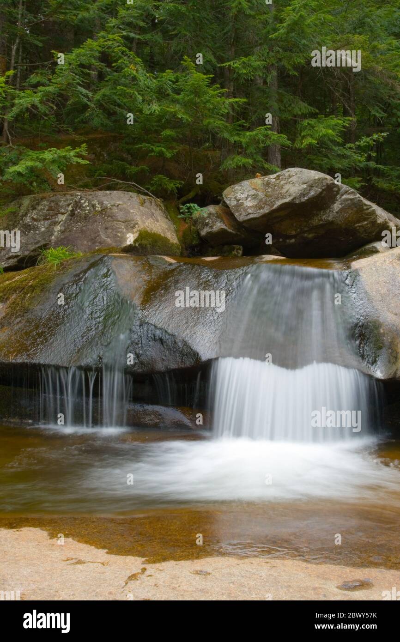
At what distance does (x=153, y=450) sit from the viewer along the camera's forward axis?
6770 millimetres

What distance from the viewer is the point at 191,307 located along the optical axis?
7879 mm

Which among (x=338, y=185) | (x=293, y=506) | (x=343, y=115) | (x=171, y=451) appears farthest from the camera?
(x=343, y=115)

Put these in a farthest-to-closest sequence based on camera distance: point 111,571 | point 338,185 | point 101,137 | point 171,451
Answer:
1. point 101,137
2. point 338,185
3. point 171,451
4. point 111,571

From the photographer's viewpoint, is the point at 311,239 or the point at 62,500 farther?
the point at 311,239

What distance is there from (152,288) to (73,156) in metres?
3.54

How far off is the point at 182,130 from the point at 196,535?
10079 millimetres

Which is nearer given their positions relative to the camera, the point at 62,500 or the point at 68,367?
the point at 62,500

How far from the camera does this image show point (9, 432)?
7.66 meters

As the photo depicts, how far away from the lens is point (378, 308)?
24.7 ft

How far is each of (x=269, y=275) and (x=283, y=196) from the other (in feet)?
8.56

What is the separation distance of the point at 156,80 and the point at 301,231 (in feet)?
15.1

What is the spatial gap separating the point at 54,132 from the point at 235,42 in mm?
5249

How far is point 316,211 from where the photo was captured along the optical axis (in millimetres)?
10156

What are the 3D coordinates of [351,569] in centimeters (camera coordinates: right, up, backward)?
(95, -156, -320)

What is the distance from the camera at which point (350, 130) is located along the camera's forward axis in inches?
642

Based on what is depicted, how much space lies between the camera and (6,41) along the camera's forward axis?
13.9 metres

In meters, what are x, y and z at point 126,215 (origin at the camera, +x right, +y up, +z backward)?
(-1.51, 2.15, -10.41)

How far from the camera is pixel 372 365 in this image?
7.19 meters

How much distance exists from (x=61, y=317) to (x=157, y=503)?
426cm

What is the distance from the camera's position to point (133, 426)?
311 inches

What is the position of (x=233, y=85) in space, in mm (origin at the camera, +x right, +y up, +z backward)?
(903, 6435, -13938)

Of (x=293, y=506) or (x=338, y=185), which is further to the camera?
(x=338, y=185)
